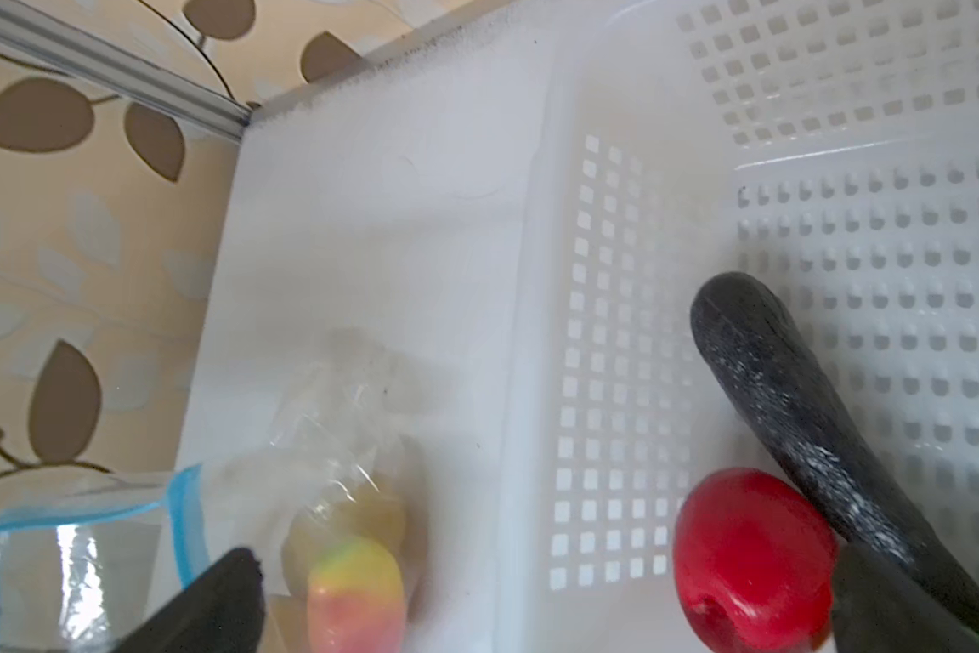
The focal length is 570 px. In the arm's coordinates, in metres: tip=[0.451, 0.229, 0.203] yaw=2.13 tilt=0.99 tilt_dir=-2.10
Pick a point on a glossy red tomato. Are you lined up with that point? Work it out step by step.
Glossy red tomato: at (757, 547)
Going straight down, the gripper lands at: (769, 534)
Offset right in the image ≈ -0.004 m
Offset up in the image ≈ -0.004 m
Image right, in the arm's axes = (cos(yaw), sin(yaw)) = (cos(2.13), sin(2.13)) = (-0.531, 0.848)
Image up, in the arm's axes = (-sin(yaw), cos(yaw)) = (-0.848, -0.531)
Move = offset right · image right + offset up · image up = -0.004 · (-0.531, 0.848) + (-0.004) · (-0.848, -0.531) = (0.006, -0.001) m
Goal = tip + move = (0.451, 0.229) + (0.006, -0.001) = (0.457, 0.228) m
Distance to move = √(0.006² + (-0.001)²) = 0.006 m
Lined up (within 0.02 m)? 0.006 < 0.02, so yes
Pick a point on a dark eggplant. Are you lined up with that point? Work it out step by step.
Dark eggplant: at (785, 399)
Going straight down, the gripper lands at: (769, 534)
Offset right in the image ≈ 0.009 m
Offset up in the image ≈ 0.044 m
Image right, in the arm's axes = (cos(yaw), sin(yaw)) = (cos(2.13), sin(2.13)) = (-0.531, 0.848)
Image up, in the arm's axes = (-sin(yaw), cos(yaw)) = (-0.848, -0.531)
Move = offset right · image right + offset up · image up = 0.009 · (-0.531, 0.848) + 0.044 · (-0.848, -0.531) = (-0.042, -0.016) m
Goal = tip + move = (0.451, 0.229) + (-0.042, -0.016) = (0.409, 0.213) m
Distance to move = √((-0.042)² + (-0.016)²) = 0.045 m
Lined up (within 0.02 m)? 0.045 ≥ 0.02, so no
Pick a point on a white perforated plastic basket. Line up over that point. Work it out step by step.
White perforated plastic basket: at (978, 105)
Going straight down, the gripper lands at: (769, 534)
Offset right in the image ≈ 0.091 m
Offset up in the image ≈ 0.146 m
Image right, in the arm's axes = (cos(yaw), sin(yaw)) = (cos(2.13), sin(2.13)) = (-0.531, 0.848)
Image up, in the arm's axes = (-sin(yaw), cos(yaw)) = (-0.848, -0.531)
Move = offset right · image right + offset up · image up = 0.091 · (-0.531, 0.848) + 0.146 · (-0.848, -0.531) = (-0.172, 0.000) m
Goal = tip + move = (0.451, 0.229) + (-0.172, 0.000) = (0.279, 0.229) m
Distance to move = √((-0.172)² + 0.000²) = 0.172 m
Lined up already (within 0.02 m)? 0.172 ≥ 0.02, so no
